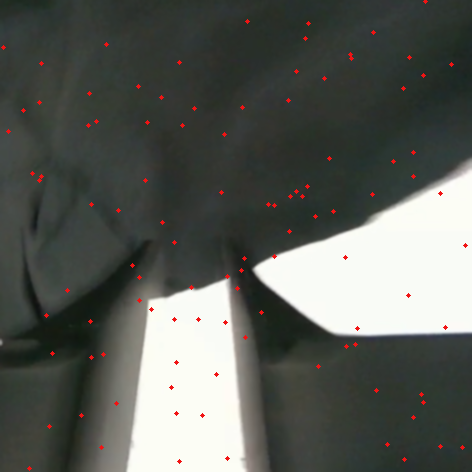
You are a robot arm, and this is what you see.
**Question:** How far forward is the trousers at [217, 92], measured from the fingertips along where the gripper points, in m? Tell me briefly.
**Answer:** Still 0.057 m.

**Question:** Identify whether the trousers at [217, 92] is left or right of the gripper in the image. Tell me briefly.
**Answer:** Hmm, right.

